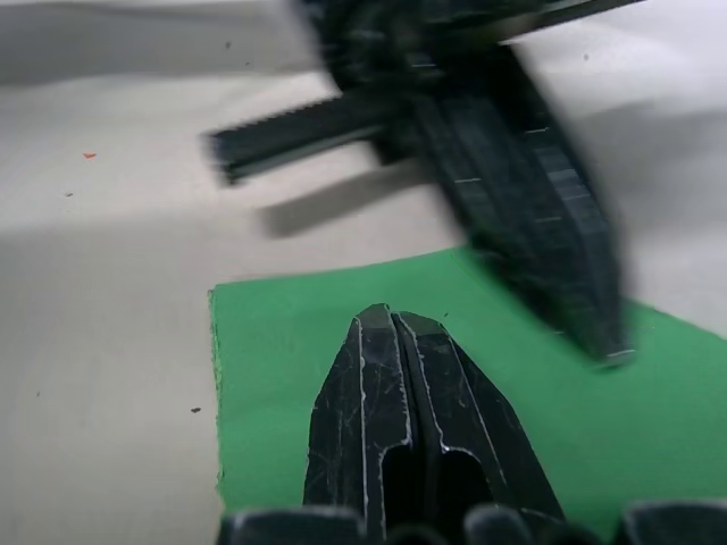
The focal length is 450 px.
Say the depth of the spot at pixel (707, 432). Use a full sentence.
The camera sees the spot at pixel (707, 432) at a depth of 89 millimeters.
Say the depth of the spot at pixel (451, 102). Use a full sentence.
The camera sees the spot at pixel (451, 102) at a depth of 109 millimeters.
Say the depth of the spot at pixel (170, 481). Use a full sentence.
The camera sees the spot at pixel (170, 481) at a depth of 89 millimeters.
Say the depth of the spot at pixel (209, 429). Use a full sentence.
The camera sees the spot at pixel (209, 429) at a depth of 95 millimeters.
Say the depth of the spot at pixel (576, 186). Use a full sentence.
The camera sees the spot at pixel (576, 186) at a depth of 101 millimeters.
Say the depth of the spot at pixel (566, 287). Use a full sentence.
The camera sees the spot at pixel (566, 287) at a depth of 95 millimeters.
